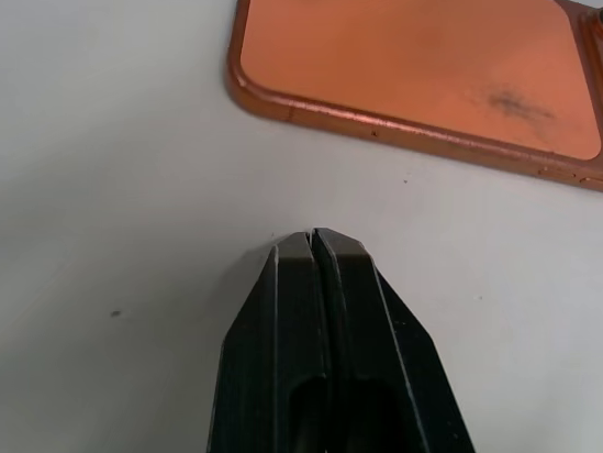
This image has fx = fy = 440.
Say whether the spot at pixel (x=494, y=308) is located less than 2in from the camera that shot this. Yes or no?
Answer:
No.
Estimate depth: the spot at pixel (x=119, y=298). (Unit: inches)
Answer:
3.6
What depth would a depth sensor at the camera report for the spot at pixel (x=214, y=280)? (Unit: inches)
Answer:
3.8
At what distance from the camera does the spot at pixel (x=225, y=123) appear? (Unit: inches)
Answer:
4.4
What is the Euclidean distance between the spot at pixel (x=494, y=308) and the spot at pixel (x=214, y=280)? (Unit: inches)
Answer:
2.8
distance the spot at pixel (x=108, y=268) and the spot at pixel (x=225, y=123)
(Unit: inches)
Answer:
1.8
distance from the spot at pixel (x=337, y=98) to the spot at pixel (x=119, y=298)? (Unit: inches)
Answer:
2.9
